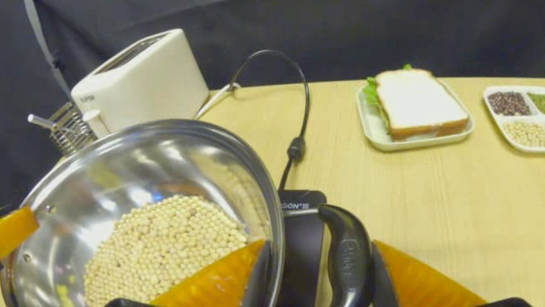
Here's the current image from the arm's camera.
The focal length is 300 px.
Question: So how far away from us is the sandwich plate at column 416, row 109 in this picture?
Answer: about 33.1 cm

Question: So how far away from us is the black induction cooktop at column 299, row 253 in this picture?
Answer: about 20.3 cm

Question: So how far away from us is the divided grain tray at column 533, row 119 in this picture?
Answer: about 27.5 cm

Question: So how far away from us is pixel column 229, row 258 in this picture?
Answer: about 12.8 cm

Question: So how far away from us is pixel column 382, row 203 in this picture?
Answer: about 28.1 cm

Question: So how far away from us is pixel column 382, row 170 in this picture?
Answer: about 31.5 cm

